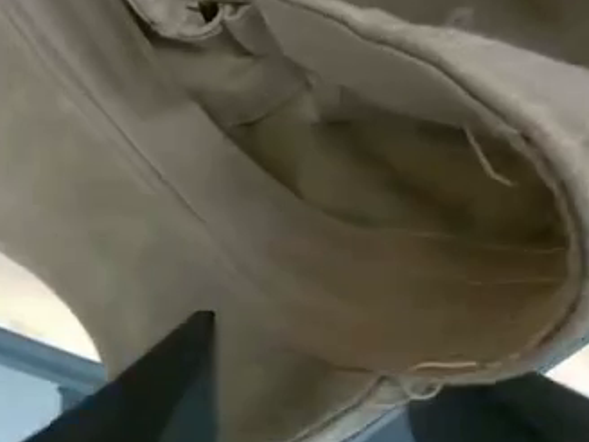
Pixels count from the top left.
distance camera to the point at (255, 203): 15.5 cm.
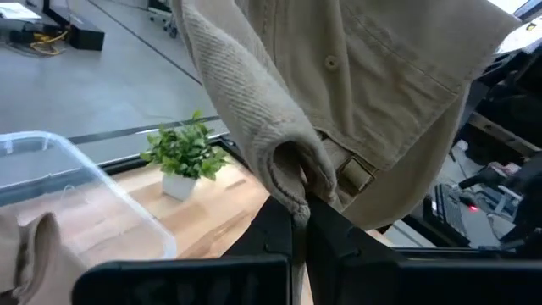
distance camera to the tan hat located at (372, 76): 16.6 cm.
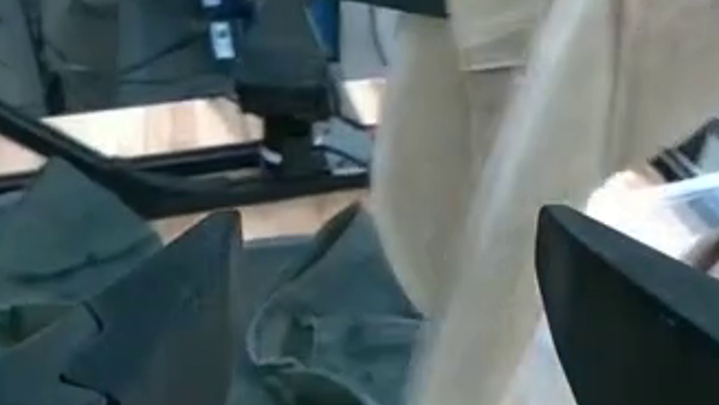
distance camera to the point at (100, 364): 6.4 cm.
